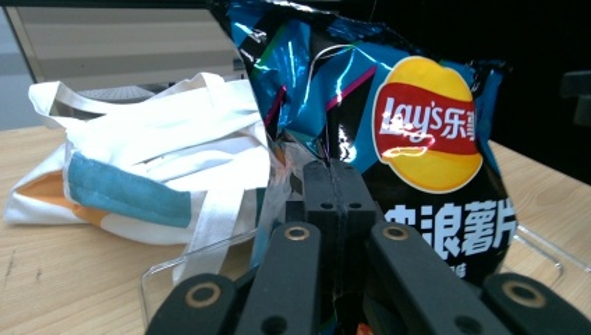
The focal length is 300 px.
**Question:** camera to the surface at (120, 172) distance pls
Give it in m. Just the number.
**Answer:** 0.207

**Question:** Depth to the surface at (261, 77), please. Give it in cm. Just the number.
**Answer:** 12.4

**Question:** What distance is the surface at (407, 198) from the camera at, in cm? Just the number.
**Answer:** 12.7

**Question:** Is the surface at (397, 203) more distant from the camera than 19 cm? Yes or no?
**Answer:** no

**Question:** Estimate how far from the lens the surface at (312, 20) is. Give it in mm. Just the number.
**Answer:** 123

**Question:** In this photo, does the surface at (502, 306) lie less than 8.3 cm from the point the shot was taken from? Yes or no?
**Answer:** yes

